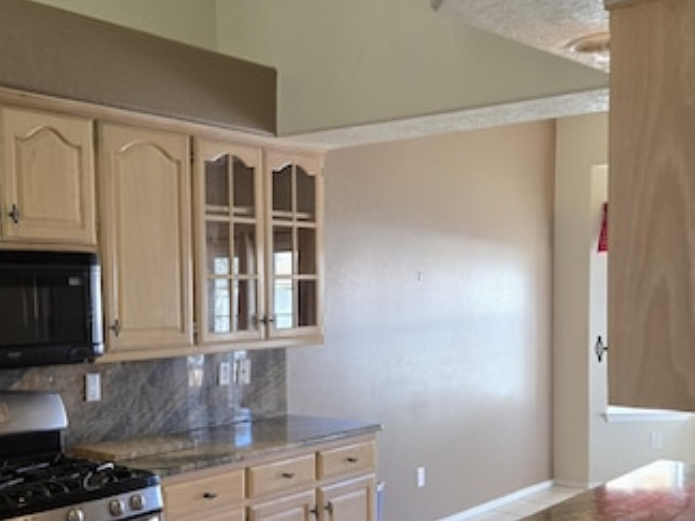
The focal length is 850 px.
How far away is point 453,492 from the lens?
17.6ft

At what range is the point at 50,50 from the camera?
286cm

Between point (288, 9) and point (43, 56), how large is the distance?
47.0 inches

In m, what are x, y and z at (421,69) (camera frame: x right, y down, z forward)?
(0.27, -0.70, 3.28)

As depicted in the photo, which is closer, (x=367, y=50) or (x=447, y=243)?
(x=367, y=50)

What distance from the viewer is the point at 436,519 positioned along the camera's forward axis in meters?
5.21

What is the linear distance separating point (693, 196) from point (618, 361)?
0.35 m

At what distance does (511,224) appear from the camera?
606cm

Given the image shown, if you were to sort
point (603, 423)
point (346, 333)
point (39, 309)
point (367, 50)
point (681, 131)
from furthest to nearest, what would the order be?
1. point (603, 423)
2. point (346, 333)
3. point (367, 50)
4. point (39, 309)
5. point (681, 131)

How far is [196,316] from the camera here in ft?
11.1

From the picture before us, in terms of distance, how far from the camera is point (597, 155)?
6422 mm

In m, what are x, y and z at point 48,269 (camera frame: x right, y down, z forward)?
(-1.02, 0.03, 2.85)

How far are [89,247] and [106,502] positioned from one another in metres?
0.93

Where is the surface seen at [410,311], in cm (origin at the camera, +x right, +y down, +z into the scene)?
(37, 31, 508)

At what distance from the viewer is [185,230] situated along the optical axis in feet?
11.1

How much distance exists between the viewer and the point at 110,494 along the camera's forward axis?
8.69 feet

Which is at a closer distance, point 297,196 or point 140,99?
point 140,99

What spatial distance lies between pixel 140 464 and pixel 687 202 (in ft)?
6.82

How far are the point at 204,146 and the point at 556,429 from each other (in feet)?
13.6

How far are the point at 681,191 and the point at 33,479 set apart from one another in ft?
6.93

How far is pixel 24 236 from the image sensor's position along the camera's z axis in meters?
2.81

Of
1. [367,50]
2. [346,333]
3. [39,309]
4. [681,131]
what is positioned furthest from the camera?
[346,333]

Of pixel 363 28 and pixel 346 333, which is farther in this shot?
pixel 346 333
